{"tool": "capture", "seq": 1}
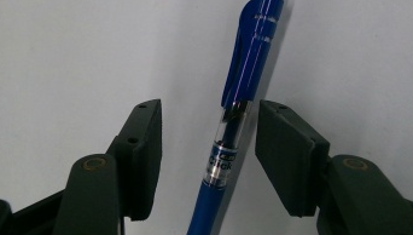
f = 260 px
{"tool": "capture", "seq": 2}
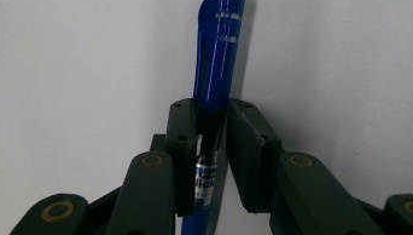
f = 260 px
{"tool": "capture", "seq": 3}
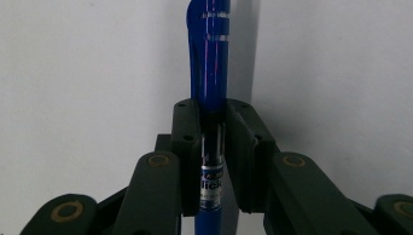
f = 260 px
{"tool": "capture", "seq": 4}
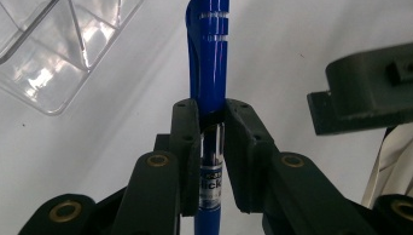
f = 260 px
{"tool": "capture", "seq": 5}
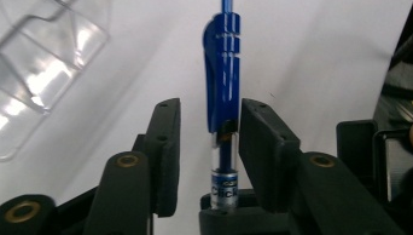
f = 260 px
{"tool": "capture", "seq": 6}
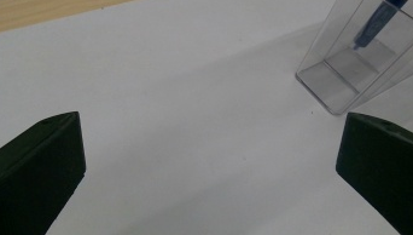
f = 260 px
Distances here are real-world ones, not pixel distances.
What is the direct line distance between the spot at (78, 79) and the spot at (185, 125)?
~0.114m.
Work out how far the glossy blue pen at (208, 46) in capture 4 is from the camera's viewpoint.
~0.093m.
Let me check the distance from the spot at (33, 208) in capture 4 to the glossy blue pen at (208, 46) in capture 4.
~0.165m.
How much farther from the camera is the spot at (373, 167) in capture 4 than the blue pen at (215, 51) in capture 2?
0.203m.
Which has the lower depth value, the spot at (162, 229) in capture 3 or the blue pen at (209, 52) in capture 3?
The spot at (162, 229) in capture 3.
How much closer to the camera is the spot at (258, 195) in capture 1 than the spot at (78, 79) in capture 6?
0.115m.
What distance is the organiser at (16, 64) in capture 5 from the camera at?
~0.111m.
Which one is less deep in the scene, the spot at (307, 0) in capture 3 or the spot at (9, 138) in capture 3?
The spot at (307, 0) in capture 3.
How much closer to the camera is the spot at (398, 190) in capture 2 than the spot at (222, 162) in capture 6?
0.119m.
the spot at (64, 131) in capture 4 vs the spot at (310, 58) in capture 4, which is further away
The spot at (310, 58) in capture 4.
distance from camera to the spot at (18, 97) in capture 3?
~0.183m.
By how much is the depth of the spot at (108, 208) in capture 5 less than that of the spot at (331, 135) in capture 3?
0.046m.
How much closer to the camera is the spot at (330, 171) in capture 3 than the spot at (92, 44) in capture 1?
0.061m.
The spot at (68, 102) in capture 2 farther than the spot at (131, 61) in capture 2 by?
~0.023m.
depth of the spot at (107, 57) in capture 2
~0.133m.
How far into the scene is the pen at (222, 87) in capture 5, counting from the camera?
~0.103m.
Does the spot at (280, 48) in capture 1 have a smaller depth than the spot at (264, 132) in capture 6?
Yes.
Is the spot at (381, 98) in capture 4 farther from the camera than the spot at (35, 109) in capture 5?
No.
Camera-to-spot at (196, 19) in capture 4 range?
~0.095m.
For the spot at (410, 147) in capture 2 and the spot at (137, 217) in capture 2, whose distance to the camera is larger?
The spot at (410, 147) in capture 2.
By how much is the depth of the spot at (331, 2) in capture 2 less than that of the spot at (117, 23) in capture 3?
0.045m.
